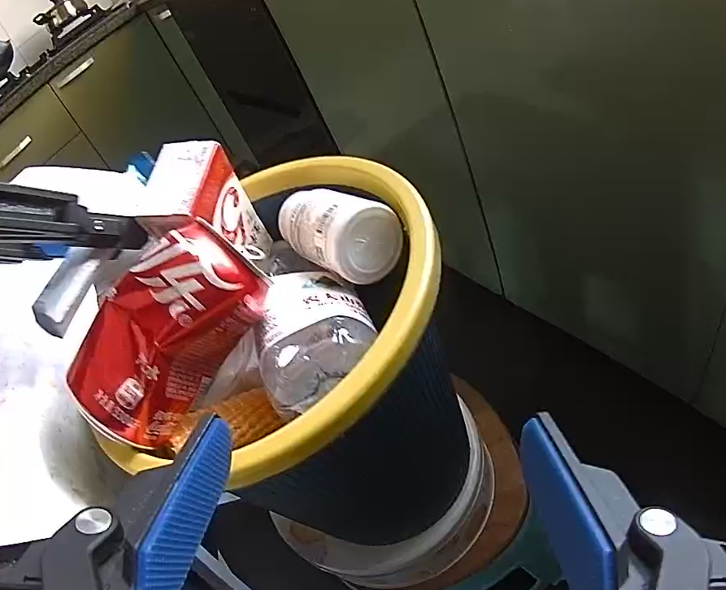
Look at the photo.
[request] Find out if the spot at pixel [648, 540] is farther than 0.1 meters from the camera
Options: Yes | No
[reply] No
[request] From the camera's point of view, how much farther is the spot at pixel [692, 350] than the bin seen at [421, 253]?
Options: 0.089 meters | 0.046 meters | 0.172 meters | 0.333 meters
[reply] 0.333 meters
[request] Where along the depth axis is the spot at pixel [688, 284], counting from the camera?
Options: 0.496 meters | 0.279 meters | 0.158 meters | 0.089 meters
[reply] 0.496 meters
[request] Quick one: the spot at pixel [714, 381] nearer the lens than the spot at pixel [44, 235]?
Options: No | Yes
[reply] No
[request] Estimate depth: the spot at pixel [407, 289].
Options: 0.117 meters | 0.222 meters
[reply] 0.222 meters
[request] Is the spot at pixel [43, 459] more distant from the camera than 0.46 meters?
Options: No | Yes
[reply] No
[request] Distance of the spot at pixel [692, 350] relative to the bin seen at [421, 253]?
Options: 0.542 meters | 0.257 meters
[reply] 0.542 meters
